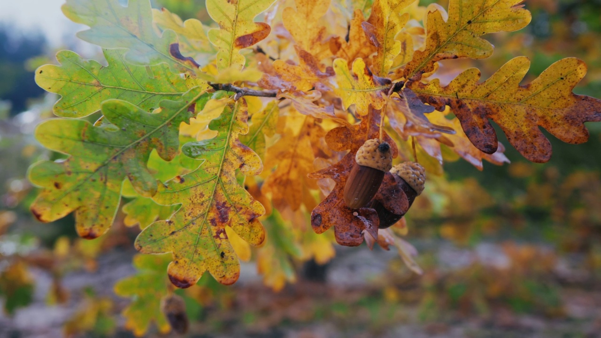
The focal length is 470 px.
width (the textured acorn cap at [375, 155]): 1.6 centimetres.
the acorn at [367, 172] maximum length: 3.2 centimetres.
est. distance the lobed leaf at [209, 205] to the textured acorn cap at [375, 155]: 7.7 centimetres.
length estimate for the lobed leaf at [209, 205]: 8.8 centimetres.
the acorn at [367, 172] physical width: 1.4 centimetres.
distance from camera to the lobed leaf at [209, 205]: 21.2 centimetres.
